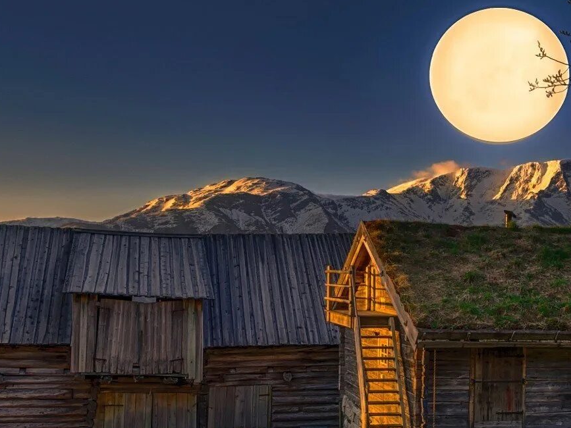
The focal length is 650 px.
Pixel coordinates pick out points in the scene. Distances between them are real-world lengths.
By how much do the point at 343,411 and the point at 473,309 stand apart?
1133cm

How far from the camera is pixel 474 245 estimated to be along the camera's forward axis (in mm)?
20046

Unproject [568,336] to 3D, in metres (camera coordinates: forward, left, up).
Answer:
(15.94, -7.20, -3.13)

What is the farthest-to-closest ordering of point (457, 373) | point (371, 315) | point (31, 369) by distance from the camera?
point (31, 369) > point (371, 315) > point (457, 373)

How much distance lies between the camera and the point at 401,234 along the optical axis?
20.2 metres

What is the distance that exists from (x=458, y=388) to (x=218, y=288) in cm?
1448

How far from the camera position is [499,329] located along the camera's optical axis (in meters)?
15.7

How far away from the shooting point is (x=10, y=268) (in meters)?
27.6

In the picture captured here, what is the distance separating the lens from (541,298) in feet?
56.4

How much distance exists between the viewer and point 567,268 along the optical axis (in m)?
19.0

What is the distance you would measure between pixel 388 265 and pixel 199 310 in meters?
10.5

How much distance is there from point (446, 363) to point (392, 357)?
293 centimetres

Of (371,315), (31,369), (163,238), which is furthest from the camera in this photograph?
(163,238)

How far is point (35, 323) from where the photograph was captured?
2591cm

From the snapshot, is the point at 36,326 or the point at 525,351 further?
the point at 36,326

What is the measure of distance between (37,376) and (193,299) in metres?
6.51

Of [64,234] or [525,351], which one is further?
[64,234]

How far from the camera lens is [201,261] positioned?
93.7ft

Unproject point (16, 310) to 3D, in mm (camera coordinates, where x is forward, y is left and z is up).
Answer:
(26130, 10315, -3833)

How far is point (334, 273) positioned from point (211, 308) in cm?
592

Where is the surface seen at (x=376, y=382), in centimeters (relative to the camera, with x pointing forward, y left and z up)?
(1852, -266, -493)

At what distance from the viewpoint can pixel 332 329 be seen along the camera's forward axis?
28.0m

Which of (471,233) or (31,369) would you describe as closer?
(471,233)
